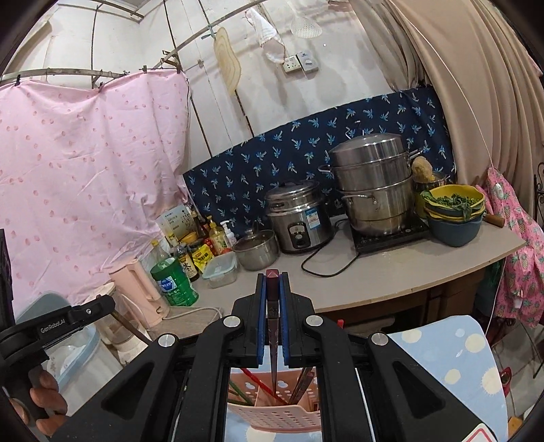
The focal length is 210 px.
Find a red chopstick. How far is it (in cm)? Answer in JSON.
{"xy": [250, 375], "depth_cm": 26.9}
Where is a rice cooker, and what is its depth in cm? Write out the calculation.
Location: (295, 206)
Edge pixels: (271, 223), (325, 209)
Apparent span = √((325 - 271)² + (223 - 209)²) = 56 px
Physical span ≈ 22.3 cm
Depth = focal length × physical span / apparent span = 210 × 22.3 / 56 = 83.6 cm
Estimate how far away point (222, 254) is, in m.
0.995
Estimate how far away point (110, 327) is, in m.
0.490
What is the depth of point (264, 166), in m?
1.018
